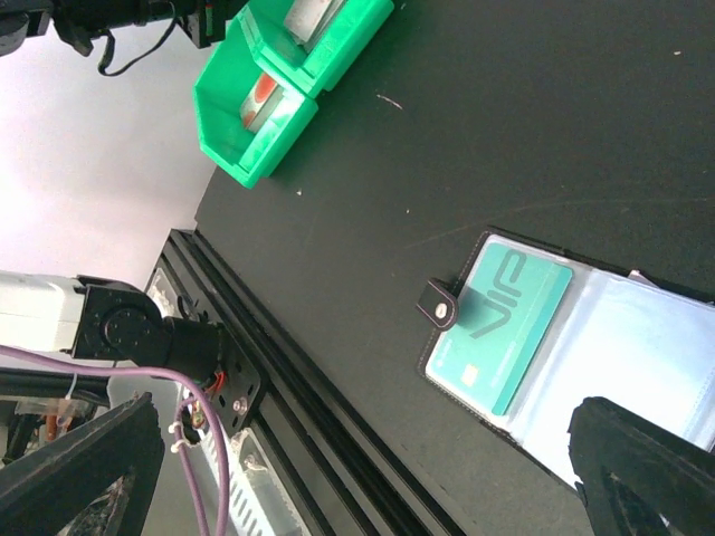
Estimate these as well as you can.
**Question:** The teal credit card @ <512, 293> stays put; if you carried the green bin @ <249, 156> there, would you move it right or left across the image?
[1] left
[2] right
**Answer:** 2

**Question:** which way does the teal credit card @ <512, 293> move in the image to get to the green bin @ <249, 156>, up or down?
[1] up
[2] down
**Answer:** 1

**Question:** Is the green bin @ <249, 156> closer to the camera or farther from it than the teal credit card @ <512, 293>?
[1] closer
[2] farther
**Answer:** 2

